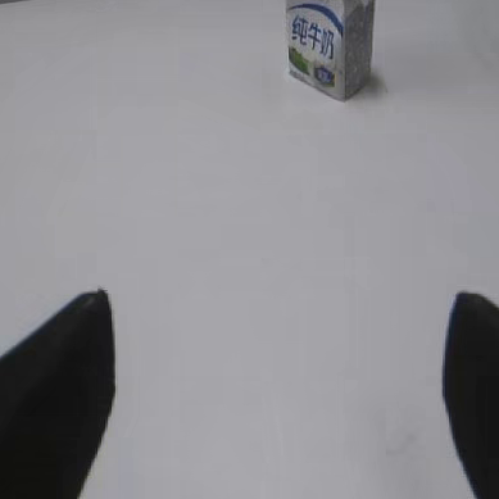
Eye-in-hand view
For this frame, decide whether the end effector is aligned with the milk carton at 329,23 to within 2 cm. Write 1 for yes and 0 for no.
0
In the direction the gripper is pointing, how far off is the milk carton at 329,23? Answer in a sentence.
For the fingertips to be even with the milk carton at 329,23, the arm must advance 38.7 cm.
